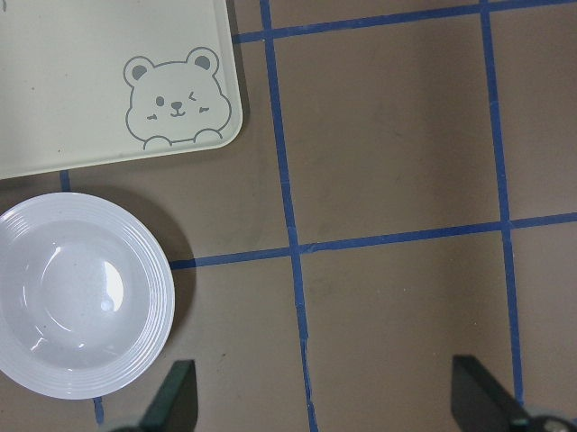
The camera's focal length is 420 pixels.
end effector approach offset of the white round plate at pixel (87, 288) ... 0.307 metres.
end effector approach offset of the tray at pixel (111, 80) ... 0.318 metres.
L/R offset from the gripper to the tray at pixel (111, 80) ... Left: 0.209 metres.
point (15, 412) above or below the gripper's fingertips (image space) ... Below.
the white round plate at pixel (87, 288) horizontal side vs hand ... Left.
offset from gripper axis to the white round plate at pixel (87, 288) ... Left: 0.242 metres; down: 0.058 metres.
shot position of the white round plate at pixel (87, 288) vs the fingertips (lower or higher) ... Higher.
